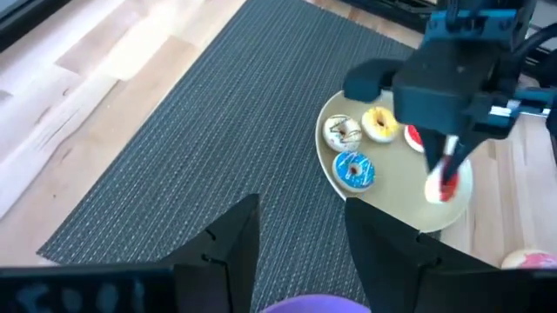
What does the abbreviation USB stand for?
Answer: Universal Serial Bus
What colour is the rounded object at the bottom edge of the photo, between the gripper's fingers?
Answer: It is purple.
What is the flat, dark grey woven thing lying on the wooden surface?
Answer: A placemat or mat
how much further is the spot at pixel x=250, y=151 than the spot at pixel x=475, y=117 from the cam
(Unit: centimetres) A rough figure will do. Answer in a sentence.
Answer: It's 16 cm farther away.
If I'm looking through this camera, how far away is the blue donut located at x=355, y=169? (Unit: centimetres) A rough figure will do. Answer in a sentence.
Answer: Its depth is about 32 cm.
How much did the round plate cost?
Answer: I can't tell the plate's price from a photo.
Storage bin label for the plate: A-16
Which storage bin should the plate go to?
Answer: Bin A-16
